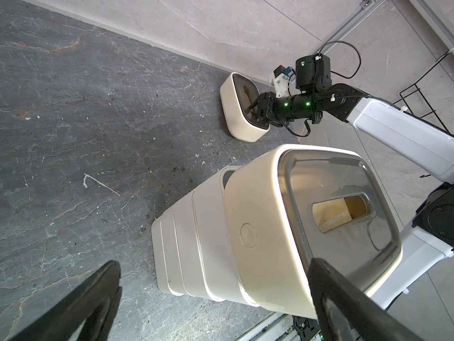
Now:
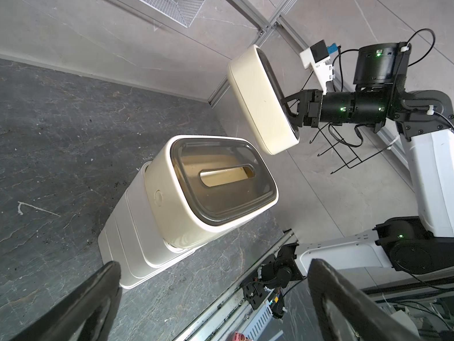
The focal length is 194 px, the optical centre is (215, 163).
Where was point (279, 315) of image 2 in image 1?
out of view
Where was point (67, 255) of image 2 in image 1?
[121, 238]
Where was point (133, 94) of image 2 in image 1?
[201, 70]
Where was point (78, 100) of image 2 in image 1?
[148, 72]
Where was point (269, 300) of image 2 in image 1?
[319, 336]
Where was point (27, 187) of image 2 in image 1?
[93, 160]
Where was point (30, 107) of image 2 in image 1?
[104, 75]
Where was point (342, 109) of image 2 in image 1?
moved
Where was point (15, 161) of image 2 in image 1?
[86, 130]
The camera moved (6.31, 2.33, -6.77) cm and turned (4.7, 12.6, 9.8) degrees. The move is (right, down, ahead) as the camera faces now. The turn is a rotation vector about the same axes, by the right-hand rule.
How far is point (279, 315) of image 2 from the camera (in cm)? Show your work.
Same point in image 1: out of view, so can't triangulate
Depth by eye ≈ 55.8 cm
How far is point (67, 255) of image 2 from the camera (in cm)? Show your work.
Same point in image 1: (121, 238)
Lens distortion: small, but non-square pixels can throw off triangulation
Depth by eye ≈ 35.1 cm
